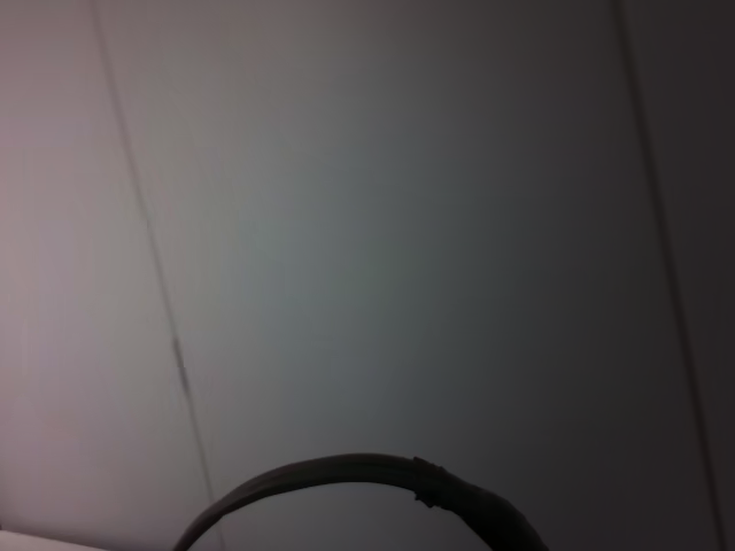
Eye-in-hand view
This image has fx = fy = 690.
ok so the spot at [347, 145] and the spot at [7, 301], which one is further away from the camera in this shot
spot at [7, 301]

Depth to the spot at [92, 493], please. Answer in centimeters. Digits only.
70.1

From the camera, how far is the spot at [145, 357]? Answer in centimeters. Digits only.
60.9

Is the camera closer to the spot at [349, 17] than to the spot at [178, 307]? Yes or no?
yes

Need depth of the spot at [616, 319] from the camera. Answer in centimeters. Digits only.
38.0

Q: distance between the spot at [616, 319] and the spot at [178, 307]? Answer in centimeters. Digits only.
34.9

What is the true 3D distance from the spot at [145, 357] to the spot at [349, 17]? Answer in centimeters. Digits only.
34.5

